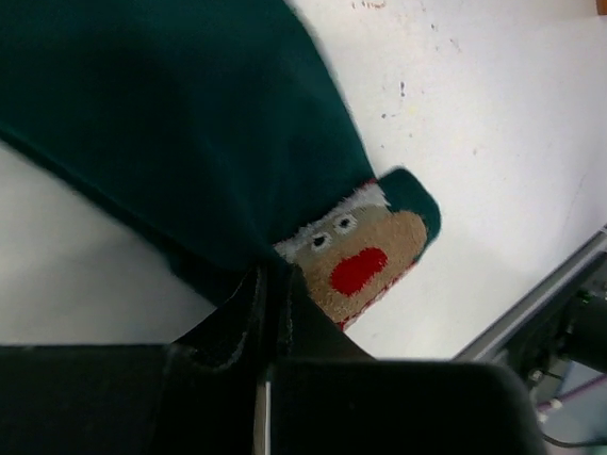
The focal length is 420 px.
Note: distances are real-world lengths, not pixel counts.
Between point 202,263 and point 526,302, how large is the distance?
0.30 meters

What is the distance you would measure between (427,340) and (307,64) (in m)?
0.18

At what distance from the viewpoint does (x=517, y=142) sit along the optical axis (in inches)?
10.48

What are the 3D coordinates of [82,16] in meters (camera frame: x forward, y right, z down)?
(0.100, -0.054, -0.052)

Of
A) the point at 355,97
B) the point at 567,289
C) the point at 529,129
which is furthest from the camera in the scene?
the point at 567,289

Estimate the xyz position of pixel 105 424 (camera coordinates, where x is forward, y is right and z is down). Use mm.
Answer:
(30, -14, 14)

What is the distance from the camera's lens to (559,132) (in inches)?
12.02

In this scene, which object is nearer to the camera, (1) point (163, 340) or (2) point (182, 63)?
(2) point (182, 63)

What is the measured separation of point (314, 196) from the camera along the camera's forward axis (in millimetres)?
159

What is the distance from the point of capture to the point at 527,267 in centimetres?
32.8

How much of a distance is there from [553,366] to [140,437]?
1.462 ft

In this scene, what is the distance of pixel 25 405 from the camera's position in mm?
31

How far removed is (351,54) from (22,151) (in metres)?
0.12

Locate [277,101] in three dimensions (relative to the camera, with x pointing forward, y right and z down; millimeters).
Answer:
(143, -9, -43)

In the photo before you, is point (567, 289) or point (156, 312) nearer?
point (156, 312)

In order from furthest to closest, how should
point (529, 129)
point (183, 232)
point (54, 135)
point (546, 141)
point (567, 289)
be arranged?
point (567, 289)
point (546, 141)
point (529, 129)
point (183, 232)
point (54, 135)

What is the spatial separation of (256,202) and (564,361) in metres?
0.41

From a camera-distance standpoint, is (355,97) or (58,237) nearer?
(58,237)

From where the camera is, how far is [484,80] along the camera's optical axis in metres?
0.23

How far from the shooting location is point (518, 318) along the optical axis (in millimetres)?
333

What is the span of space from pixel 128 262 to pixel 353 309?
78 mm

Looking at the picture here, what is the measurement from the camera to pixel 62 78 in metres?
0.10

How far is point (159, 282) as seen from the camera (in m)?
0.14
